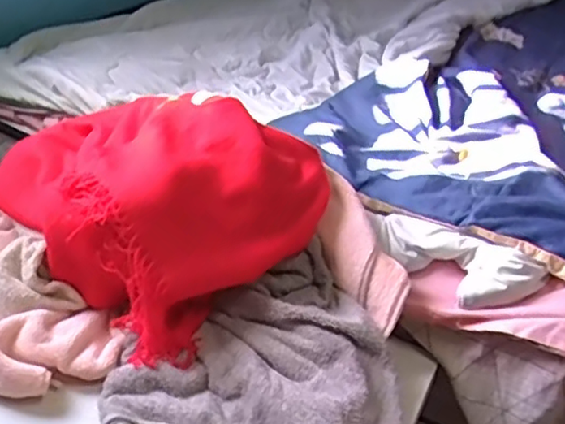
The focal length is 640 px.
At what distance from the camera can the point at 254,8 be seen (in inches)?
49.45

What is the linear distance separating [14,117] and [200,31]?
1.377ft

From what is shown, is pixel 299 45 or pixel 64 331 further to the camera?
pixel 299 45

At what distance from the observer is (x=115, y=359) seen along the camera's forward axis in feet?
2.037

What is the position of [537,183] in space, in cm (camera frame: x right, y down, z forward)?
(29.6, -3.3, 75.3)

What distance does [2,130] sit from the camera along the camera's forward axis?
2.883 feet

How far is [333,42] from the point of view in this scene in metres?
1.187

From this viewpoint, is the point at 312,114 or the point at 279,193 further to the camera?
the point at 312,114

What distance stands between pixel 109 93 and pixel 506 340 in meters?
0.589

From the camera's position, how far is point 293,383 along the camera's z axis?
604 mm

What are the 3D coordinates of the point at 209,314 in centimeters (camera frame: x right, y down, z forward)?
(-7.6, 10.6, 66.2)

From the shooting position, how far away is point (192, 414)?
1.906 feet

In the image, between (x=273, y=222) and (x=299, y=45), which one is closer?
(x=273, y=222)

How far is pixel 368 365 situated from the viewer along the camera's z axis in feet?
2.099

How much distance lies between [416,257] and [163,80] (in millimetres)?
498

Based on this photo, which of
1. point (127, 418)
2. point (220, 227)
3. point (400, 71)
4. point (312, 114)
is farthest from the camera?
point (400, 71)

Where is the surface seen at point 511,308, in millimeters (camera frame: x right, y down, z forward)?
(227, 95, 642)

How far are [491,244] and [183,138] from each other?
33.7cm

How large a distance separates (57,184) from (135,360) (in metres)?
0.197

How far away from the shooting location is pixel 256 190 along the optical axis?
62.4 cm

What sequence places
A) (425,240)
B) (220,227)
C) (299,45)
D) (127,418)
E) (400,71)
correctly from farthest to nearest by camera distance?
1. (299,45)
2. (400,71)
3. (425,240)
4. (220,227)
5. (127,418)

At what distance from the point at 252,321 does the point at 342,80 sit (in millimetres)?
593

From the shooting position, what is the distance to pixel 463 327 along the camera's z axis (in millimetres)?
667
